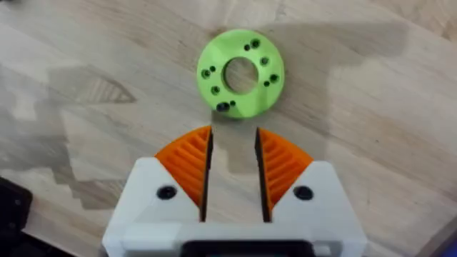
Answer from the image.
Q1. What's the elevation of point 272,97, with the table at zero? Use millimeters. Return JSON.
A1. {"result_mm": 17}

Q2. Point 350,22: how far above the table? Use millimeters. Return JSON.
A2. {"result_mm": 0}

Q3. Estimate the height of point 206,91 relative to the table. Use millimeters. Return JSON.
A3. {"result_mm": 18}

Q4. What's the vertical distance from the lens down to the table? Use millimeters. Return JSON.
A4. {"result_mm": 288}

